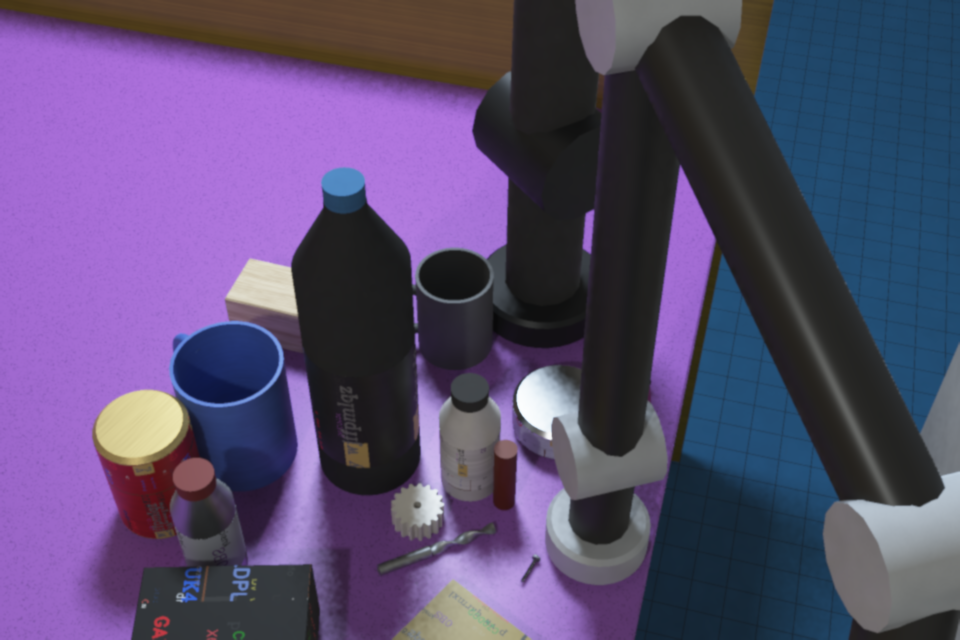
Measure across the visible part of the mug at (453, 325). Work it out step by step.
True size ≈ 11.1 cm
Opposite edges: (453, 248), (453, 369)
Apparent size = 369 − 248 = 121 px
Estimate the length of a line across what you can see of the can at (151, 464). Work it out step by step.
True size ≈ 12.4 cm
Opposite edges: (128, 393), (175, 534)
Apparent size = √((175 − 128)² + (534 − 393)²) = 149 px
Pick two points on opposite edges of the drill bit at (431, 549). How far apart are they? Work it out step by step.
True size ≈ 10.2 cm
Opposite edges: (377, 570), (494, 527)
Apparent size = √((494 − 377)² + (570 − 527)²) = 125 px
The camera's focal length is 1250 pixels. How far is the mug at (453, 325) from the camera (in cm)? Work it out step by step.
Depth = focal length × true size ÷ apparent size = 1250 × 11.1 ÷ 121 = 114.7 cm
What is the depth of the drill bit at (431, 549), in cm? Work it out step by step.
Depth = focal length × true size ÷ apparent size = 1250 × 10.2 ÷ 125 = 102.0 cm
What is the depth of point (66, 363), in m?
1.15
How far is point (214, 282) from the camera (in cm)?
122.4
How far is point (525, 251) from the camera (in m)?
1.11
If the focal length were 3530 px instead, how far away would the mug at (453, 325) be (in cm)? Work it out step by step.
Depth = focal length × true size ÷ apparent size = 3530 × 11.1 ÷ 121 = 323.8 cm
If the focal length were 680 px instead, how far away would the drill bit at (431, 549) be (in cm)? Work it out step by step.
Depth = focal length × true size ÷ apparent size = 680 × 10.2 ÷ 125 = 55.5 cm
